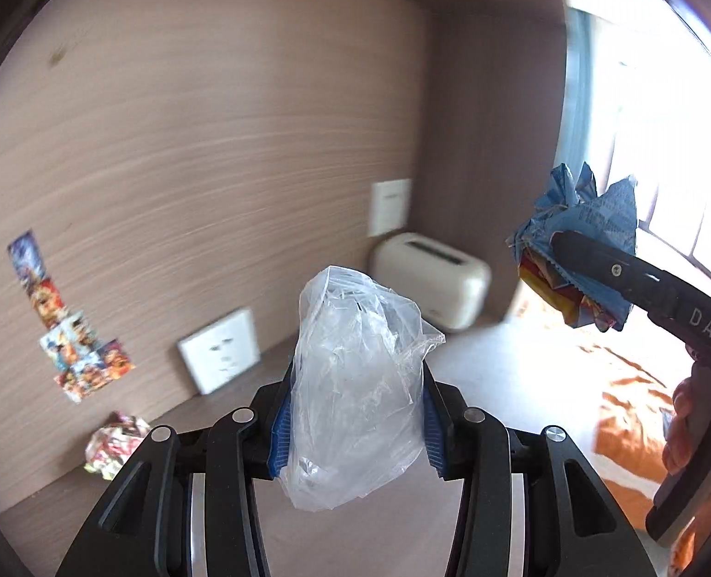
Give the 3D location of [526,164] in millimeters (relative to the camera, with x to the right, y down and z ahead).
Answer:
(242, -179, 323)

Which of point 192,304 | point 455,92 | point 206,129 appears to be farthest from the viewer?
point 455,92

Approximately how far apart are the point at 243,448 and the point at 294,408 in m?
0.027

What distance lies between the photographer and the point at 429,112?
15.10 inches

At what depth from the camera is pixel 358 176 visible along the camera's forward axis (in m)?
0.353

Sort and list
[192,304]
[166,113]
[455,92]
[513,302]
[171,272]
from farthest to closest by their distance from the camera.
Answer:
[513,302] → [455,92] → [192,304] → [171,272] → [166,113]

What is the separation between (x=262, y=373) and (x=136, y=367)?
6.13 inches

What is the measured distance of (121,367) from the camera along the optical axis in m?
0.195

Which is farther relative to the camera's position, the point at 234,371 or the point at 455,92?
the point at 455,92

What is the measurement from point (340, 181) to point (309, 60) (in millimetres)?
155

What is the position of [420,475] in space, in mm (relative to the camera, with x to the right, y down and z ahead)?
(65, 184, 231)

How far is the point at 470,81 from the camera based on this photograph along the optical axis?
1.035 ft

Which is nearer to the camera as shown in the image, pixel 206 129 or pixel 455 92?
pixel 206 129

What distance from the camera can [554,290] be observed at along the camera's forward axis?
133 mm

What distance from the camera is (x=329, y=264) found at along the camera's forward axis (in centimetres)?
38.3

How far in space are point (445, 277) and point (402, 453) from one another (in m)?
0.319

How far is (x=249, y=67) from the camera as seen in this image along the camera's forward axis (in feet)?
0.582

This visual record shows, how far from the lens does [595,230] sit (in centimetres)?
10.9

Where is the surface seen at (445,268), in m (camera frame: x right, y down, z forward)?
(0.128, -0.029, 0.387)

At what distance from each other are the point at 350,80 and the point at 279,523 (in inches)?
18.05

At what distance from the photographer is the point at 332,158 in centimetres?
30.3

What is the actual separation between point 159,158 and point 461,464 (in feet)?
0.829

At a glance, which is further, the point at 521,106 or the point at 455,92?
the point at 455,92
